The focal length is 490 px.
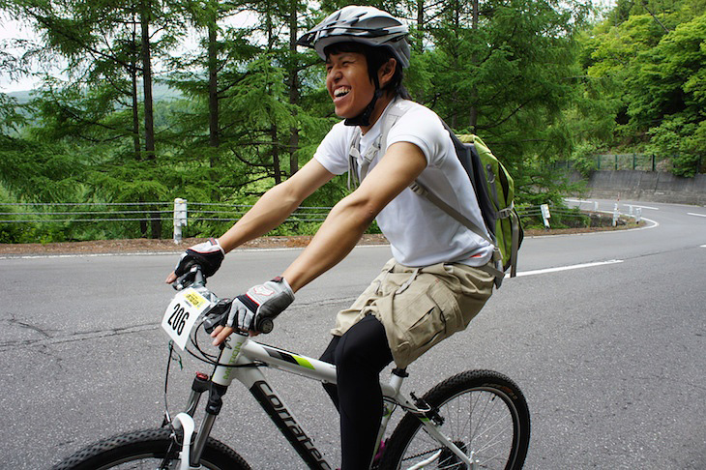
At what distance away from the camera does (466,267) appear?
202 cm

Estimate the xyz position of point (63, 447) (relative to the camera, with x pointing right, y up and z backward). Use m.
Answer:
(-1.61, -1.18, -2.74)

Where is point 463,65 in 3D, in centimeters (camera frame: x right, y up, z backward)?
(393, 602, -1748)

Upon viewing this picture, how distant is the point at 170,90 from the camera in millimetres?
15859

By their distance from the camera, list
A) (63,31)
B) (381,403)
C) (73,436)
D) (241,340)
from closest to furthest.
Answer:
(241,340)
(381,403)
(73,436)
(63,31)

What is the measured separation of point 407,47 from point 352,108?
353mm

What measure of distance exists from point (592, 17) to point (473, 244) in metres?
20.3

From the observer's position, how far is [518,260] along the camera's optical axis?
9.72 m

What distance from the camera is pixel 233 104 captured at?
1336 centimetres

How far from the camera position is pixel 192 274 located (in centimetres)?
183

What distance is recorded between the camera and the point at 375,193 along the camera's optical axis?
5.43ft

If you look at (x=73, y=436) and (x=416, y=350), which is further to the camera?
(x=73, y=436)

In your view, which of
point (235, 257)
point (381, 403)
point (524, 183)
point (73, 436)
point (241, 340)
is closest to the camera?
point (241, 340)

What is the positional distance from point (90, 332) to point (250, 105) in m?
9.57

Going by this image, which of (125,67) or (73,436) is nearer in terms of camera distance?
(73,436)

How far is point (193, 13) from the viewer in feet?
41.1

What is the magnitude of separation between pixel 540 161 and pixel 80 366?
815 inches

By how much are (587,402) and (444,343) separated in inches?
53.7

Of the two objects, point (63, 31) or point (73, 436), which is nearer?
point (73, 436)

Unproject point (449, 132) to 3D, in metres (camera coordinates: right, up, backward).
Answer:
(0.37, 0.39, -1.89)

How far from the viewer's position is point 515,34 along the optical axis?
55.6ft

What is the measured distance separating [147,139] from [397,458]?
14.0 m

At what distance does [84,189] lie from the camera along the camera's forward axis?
12500 millimetres
